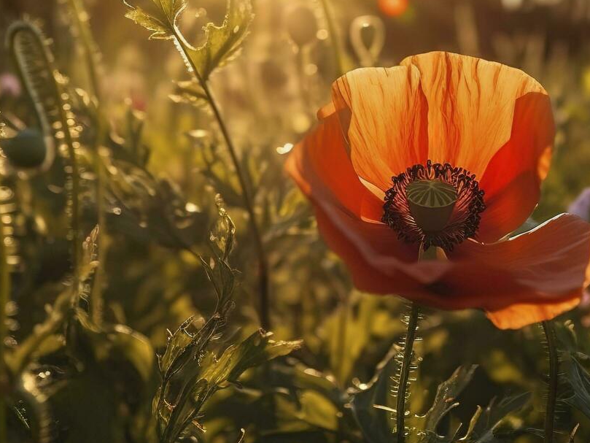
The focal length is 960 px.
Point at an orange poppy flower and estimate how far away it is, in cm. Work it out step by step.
Location: (444, 188)
Edge pixels: (332, 93), (577, 298)
Span in pixels = sqrt((577 - 332)^2 + (298 - 93)^2) = 319 px
Actual span ≈ 7.5 cm
Depth = focal length * actual span / span in pixels = 960 * 7.5 / 319 = 22.6 cm
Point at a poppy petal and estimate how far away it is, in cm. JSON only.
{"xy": [524, 271], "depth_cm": 19.7}
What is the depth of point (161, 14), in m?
0.240
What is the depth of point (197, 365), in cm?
20.1
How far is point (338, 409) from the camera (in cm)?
25.1
